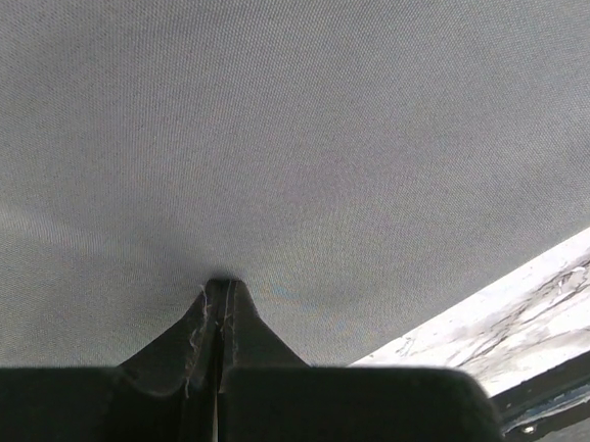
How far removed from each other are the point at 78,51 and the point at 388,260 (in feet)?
0.386

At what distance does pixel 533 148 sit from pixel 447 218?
0.033 meters

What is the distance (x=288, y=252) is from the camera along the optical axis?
149 mm

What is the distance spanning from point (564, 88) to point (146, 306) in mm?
143

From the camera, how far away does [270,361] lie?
0.080 metres

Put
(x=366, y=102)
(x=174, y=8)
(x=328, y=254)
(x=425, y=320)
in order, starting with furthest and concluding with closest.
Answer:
(x=425, y=320), (x=328, y=254), (x=366, y=102), (x=174, y=8)

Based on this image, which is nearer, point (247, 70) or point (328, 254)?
point (247, 70)

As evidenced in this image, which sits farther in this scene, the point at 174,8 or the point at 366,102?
the point at 366,102

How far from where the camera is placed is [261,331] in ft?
0.317

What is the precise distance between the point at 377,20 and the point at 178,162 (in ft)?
0.203

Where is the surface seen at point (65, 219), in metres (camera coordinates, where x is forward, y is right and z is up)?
(0.119, -0.065, 0.000)

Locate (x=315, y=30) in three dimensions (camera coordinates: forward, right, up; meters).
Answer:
(0.109, 0.005, 0.046)

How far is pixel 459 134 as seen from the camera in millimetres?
137

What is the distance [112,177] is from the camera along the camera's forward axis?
117 mm

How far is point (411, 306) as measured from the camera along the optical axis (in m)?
0.181

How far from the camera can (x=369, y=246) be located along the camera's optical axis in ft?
0.513

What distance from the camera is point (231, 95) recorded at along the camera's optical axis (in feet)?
0.370

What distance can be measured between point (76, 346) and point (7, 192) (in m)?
0.063

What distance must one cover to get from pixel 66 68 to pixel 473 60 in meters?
0.103

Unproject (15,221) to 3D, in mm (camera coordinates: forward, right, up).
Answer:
(115, -77, 0)

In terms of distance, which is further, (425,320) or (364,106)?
(425,320)

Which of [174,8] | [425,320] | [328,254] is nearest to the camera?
[174,8]

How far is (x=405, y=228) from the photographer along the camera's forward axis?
6.13 inches
